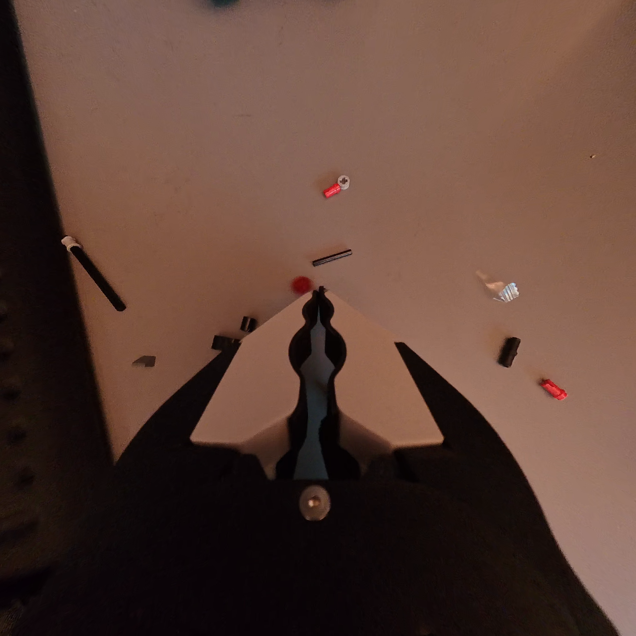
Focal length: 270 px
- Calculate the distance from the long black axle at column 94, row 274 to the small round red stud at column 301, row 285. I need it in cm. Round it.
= 13
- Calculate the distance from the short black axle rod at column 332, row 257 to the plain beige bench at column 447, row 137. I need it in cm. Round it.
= 11
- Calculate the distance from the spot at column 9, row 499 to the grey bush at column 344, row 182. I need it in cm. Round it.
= 24
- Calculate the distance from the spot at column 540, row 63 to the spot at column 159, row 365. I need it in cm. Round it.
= 30
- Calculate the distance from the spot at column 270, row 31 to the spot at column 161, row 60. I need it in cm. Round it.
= 8
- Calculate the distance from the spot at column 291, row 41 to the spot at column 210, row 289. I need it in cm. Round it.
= 19
